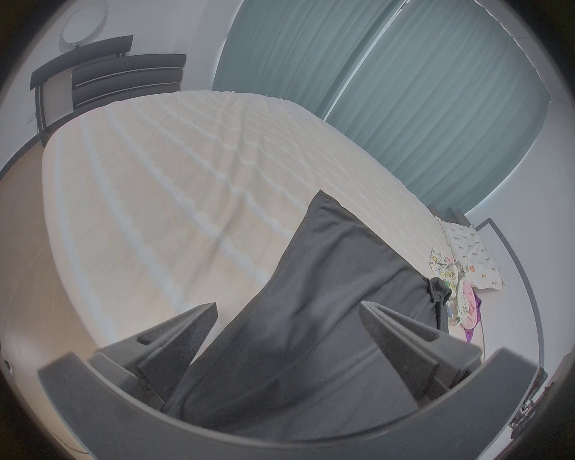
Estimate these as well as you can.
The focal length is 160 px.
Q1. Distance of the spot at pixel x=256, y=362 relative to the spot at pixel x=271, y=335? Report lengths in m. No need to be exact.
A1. 0.03 metres or so.

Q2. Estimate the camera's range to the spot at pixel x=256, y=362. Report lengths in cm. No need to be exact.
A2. Estimated at 11 centimetres.

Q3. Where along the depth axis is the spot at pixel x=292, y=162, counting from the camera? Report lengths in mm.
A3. Maybe 363 millimetres.

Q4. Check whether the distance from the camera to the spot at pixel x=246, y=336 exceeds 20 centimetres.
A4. no

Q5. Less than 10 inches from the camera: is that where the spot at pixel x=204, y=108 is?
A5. no

